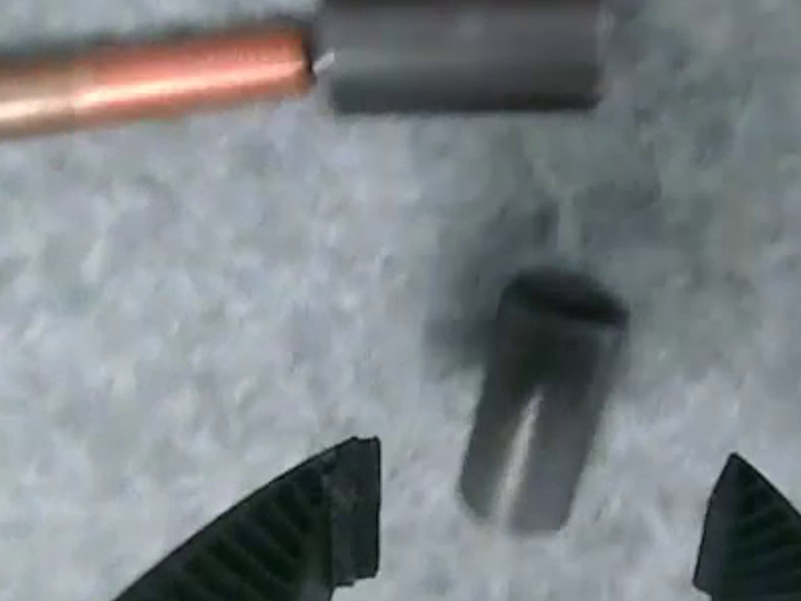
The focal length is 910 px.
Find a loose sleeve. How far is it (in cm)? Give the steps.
Pixel: (543, 399)
Endpoints: (513, 530), (573, 272)
Size in pixels = sqrt((573 - 513)^2 + (530 - 272)^2) = 265 px
Physical size ≈ 3.9 cm
Depth = focal length * physical size / size in pixels = 910 * 3.9 / 265 = 13.4 cm
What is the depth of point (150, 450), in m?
0.148
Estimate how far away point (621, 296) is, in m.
0.137
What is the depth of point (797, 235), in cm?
13.3
